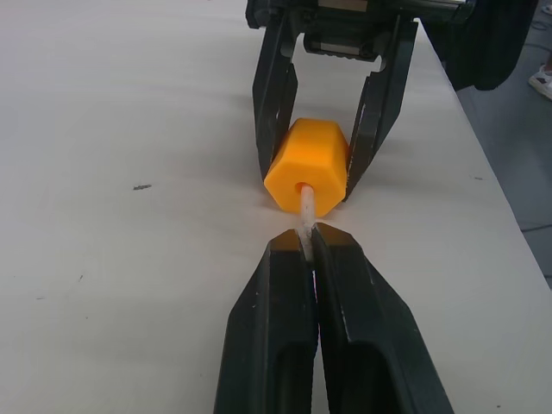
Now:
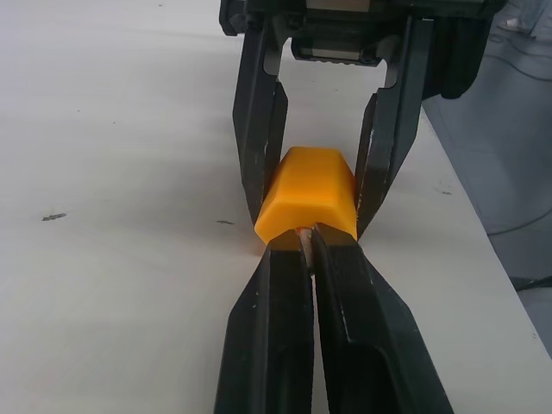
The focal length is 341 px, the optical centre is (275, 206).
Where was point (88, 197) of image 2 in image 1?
[135, 159]
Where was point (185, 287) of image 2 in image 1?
[212, 230]
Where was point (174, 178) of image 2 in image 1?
[205, 146]
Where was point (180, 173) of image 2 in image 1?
[210, 143]
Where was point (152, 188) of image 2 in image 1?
[187, 154]
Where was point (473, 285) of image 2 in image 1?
[452, 244]
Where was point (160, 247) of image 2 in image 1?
[193, 200]
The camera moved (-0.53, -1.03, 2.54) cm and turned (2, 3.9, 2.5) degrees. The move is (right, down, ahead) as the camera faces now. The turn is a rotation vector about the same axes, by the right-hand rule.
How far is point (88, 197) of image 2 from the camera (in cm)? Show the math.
In image 1: (135, 159)
Lens distortion: small
Corrected for the turn = (135, 159) rotated by (-2, -3.9, -2.5) degrees = (106, 177)
Shift in y = 177 - 197 = -20 px
Pixels from centre = 177 - 206 = -29 px
Depth = (focal length * move down - pixels from centre * move ahead) / shift = (341 * (-1.03) - (-29) * 2.54) / (-20) = (-351.23 - (-73.66)) / (-20) = -277.57 / (-20) = 13.9 cm
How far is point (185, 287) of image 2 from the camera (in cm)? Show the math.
In image 1: (212, 230)
Lens distortion: small
Corrected for the turn = (212, 230) rotated by (-2, -3.9, -2.5) degrees = (189, 246)
Shift in y = 246 - 287 = -41 px
Pixels from centre = 246 - 206 = 40 px
Depth = (focal length * move down - pixels from centre * move ahead) / shift = (341 * (-1.03) - 40 * 2.54) / (-41) = (-351.23 - 101.6) / (-41) = -452.83 / (-41) = 11.0 cm
